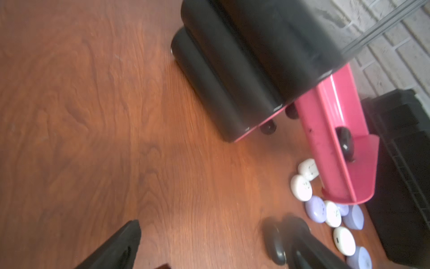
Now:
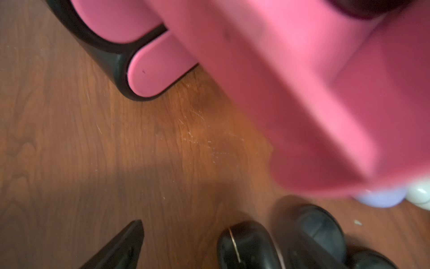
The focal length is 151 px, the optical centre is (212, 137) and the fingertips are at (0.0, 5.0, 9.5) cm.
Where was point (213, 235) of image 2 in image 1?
[260, 228]
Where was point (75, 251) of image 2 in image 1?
[193, 230]
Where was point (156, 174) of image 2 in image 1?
[233, 189]
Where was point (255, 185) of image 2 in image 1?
[276, 204]
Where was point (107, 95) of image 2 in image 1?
[203, 129]
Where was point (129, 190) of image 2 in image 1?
[220, 196]
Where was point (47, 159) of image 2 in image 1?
[169, 163]
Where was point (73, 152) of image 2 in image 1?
[186, 163]
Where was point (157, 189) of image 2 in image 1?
[234, 198]
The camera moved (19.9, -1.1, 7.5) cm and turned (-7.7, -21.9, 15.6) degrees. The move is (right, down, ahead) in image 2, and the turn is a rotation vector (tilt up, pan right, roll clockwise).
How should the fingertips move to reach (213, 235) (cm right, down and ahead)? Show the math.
Match in image 1: (260, 228)
Lens distortion: small
Without the rotation = (260, 228) rotated by (7.7, 21.9, -15.6) degrees = (356, 194)
Parallax in x = 356 - 213 = 143 px
Pixels from centre = 356 - 212 = 144 px
Depth = (focal length · move right - pixels from centre · move ahead) / parallax = (151 · 19.9 - 144 · 7.5) / 143 = (3004.9 - 1080) / 143 = 1924.9 / 143 = 13.5 cm
Right of the camera ≈ 0.2 cm
Down from the camera ≈ 8.2 cm
From the fingertips = (right, down, depth) - fingertips = (0.2, 8.2, 13.5) - (0.0, 5.0, 9.5) = (0.2, 3.2, 4.0) cm
Between the fingers? no
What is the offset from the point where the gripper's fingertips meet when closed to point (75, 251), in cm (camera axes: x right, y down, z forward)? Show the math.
Match in image 1: (193, 230)
Lens distortion: small
Without the rotation = (193, 230) rotated by (7.7, 21.9, -15.6) degrees = (273, 202)
Parallax in x = 273 - 75 = 198 px
Pixels from centre = 273 - 212 = 61 px
Depth = (focal length · move right - pixels from centre · move ahead) / parallax = (151 · 19.9 - 61 · 7.5) / 198 = (3004.9 - 457.5) / 198 = 2547.4 / 198 = 12.9 cm
Right of the camera ≈ -11.7 cm
Down from the camera ≈ 9.2 cm
From the fingertips = (right, down, depth) - fingertips = (-11.7, 9.2, 12.9) - (0.0, 5.0, 9.5) = (-11.7, 4.2, 3.4) cm
Between the fingers? no
